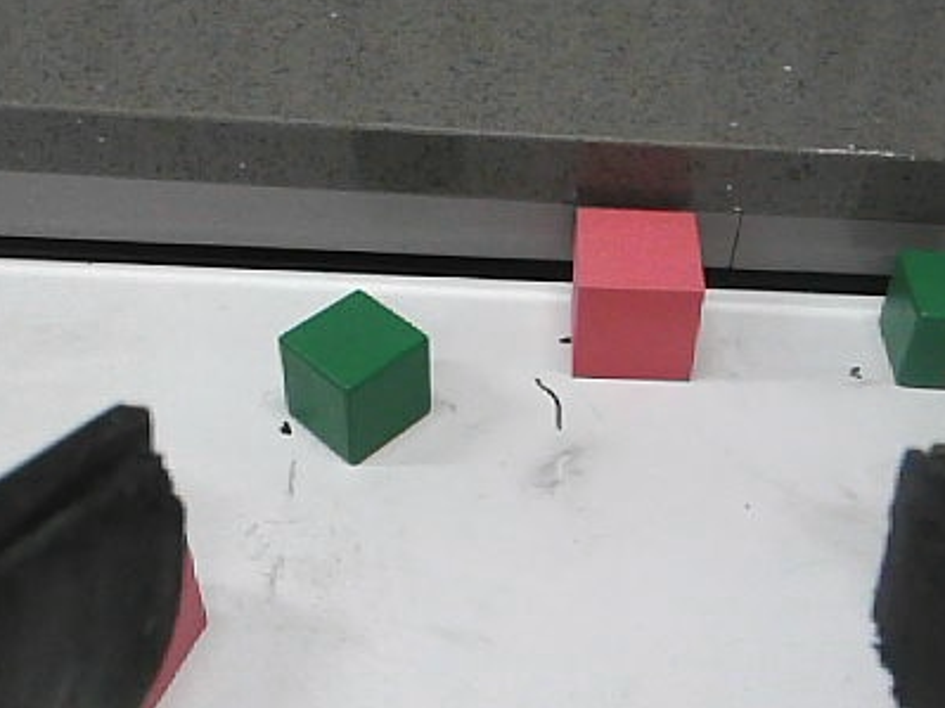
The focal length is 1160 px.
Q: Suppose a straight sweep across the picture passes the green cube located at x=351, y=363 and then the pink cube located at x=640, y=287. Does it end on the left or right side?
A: right
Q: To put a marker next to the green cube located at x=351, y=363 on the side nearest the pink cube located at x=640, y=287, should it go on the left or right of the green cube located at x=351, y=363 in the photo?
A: right
